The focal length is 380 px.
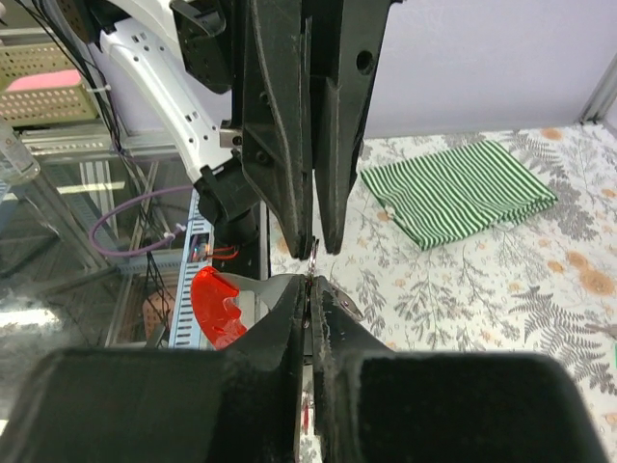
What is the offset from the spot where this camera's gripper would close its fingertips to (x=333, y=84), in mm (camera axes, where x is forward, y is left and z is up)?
(6, -9, 81)

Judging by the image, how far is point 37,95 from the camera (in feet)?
2.495

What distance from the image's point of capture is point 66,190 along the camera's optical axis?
68.1cm

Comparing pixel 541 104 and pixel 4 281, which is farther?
pixel 541 104

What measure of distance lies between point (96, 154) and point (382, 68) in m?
0.590

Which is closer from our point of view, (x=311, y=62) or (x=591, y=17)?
(x=311, y=62)

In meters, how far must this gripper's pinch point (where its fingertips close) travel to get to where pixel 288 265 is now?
0.417

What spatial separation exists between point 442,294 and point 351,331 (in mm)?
476

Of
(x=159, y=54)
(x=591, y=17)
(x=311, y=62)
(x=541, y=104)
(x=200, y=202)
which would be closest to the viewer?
(x=311, y=62)

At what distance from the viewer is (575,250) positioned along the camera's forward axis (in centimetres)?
57.6

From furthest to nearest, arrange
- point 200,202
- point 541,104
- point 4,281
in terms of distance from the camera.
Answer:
point 541,104, point 4,281, point 200,202

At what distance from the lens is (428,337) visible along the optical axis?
19.24 inches

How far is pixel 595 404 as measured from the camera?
0.433 meters

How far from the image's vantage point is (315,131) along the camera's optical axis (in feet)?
0.565

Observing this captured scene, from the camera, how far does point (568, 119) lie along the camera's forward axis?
0.852 meters

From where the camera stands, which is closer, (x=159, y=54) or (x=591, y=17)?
(x=159, y=54)

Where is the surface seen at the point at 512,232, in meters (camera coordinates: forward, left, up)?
(0.600, -0.321, 0.005)

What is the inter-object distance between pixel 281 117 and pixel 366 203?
510 mm

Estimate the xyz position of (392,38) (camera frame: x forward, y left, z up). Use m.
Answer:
(0.682, -0.147, 0.360)

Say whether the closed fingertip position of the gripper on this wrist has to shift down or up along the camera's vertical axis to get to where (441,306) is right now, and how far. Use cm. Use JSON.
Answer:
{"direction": "down", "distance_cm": 7.8}

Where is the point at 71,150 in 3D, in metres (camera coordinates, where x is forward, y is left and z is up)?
(0.757, 0.486, 0.172)

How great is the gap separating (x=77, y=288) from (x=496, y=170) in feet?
2.338

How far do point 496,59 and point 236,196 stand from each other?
597mm

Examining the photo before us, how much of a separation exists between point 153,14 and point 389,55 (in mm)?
493

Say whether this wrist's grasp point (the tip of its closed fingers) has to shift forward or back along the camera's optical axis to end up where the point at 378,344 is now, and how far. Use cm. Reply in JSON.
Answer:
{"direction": "back", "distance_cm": 6.9}

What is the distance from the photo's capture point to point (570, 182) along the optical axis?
26.52 inches

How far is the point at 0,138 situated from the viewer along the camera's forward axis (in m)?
0.623
